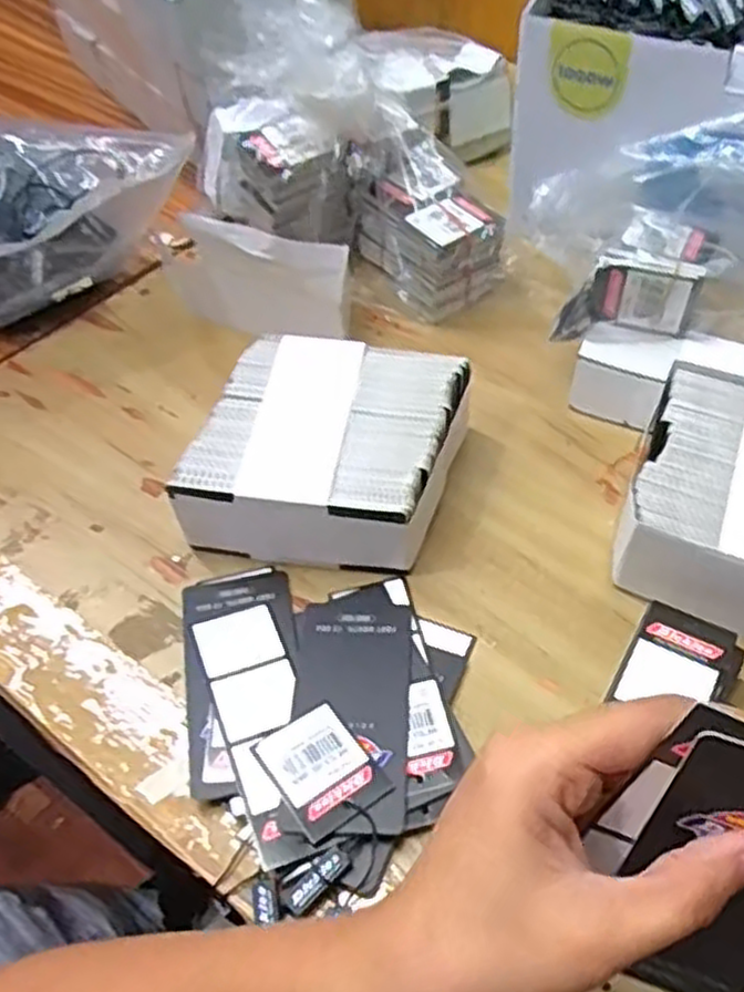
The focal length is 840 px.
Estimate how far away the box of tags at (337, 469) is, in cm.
41.2
